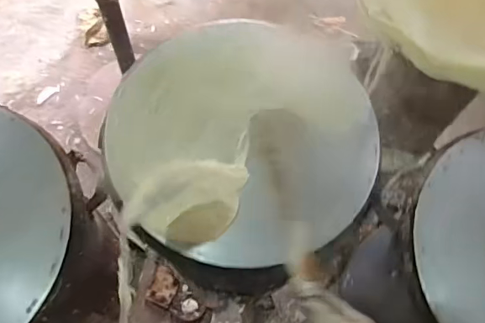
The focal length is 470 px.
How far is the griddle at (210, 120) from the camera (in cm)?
66.4
